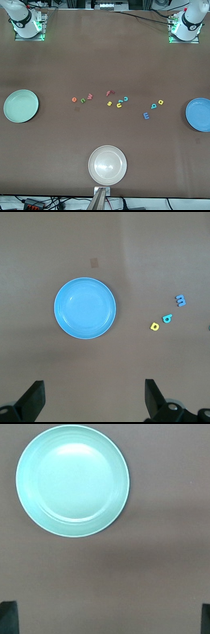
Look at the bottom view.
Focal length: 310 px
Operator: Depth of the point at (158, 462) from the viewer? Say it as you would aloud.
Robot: Five hundred fifty millimetres
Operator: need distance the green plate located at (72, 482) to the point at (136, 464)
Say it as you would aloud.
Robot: One hundred twenty millimetres
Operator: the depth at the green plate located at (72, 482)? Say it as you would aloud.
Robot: Five hundred sixty-eight millimetres
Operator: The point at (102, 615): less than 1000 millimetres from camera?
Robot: Yes
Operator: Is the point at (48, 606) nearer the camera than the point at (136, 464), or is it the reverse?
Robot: The point at (136, 464)
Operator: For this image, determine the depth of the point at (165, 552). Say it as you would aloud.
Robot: Five hundred eighty-nine millimetres
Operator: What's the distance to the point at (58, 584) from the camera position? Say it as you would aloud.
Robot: Six hundred twenty-five millimetres
